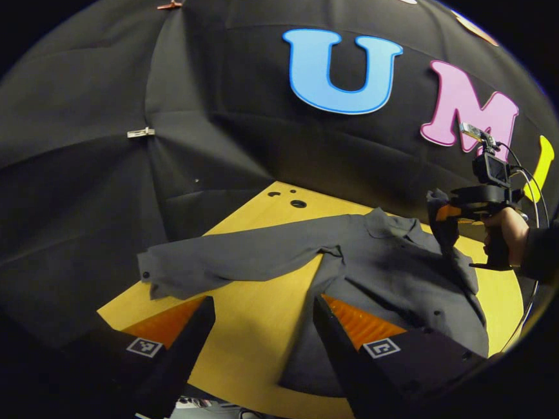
Can you tell how far the dark grey long-sleeved shirt at pixel <369, 267> is from the camera? Measure in metres. Just the number.
0.417

Give the depth of the point at <262, 133> relative to the camera. Measure in metres. Just the number.
0.648

Looking at this photo, what's the depth of the yellow table at pixel <253, 319>? Measure in metres. Just the number.
0.285

